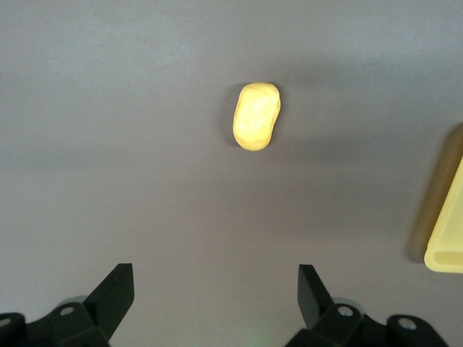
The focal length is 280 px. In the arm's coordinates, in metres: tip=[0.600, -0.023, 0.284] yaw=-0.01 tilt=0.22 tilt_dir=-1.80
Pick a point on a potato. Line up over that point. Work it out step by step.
Potato: pixel (259, 104)
Spot straight below the gripper: (234, 164)
Gap right in the image ~ 0.034 m
Gap up in the image ~ 0.090 m
Image right, in the arm's axes = (cos(yaw), sin(yaw)) = (cos(-0.01), sin(-0.01)) = (1.000, -0.010)
Image up, in the arm's axes = (-sin(yaw), cos(yaw)) = (0.010, 1.000)
Move = gap right * image right + gap up * image up = 0.034 * (1.000, -0.010) + 0.090 * (0.010, 1.000) = (0.035, 0.090) m
New position = tip + move = (0.600, -0.023) + (0.035, 0.090) = (0.635, 0.067) m
Distance to move = sqrt(0.035**2 + 0.090**2) = 0.097 m
Already lined up (within 0.02 m)? 0.097 >= 0.02, so no
